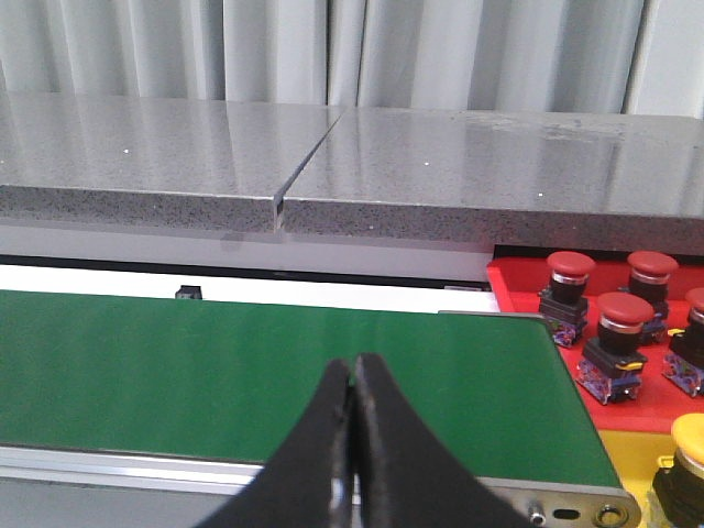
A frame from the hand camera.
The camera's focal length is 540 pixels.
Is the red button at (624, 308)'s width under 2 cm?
No

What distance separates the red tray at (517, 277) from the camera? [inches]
Approximately 21.4 in.

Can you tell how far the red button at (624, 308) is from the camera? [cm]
Roughly 37.2 cm.

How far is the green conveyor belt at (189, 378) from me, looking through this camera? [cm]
Its depth is about 30.8 cm.

